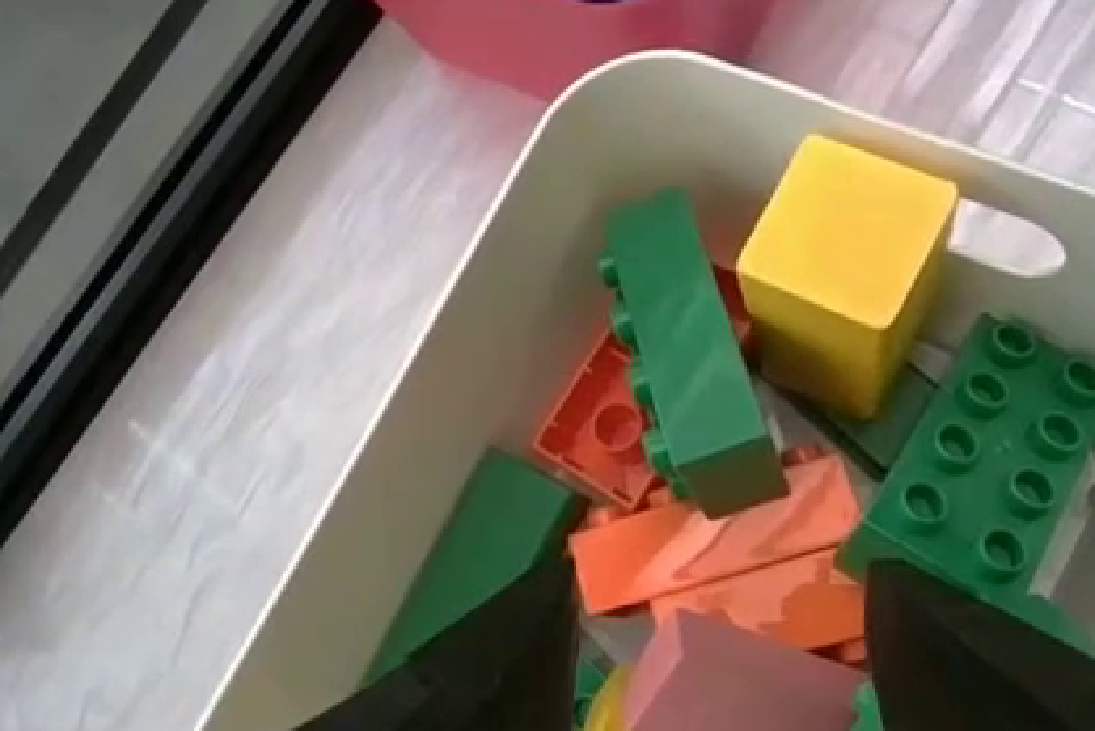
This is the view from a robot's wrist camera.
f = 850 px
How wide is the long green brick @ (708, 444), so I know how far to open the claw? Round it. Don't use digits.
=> Two centimetres
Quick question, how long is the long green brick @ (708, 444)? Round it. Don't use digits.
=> Seven centimetres
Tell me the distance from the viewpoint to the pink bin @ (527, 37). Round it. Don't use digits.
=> Twenty-two centimetres
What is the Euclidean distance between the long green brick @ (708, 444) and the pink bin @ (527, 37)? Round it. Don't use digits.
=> Thirteen centimetres
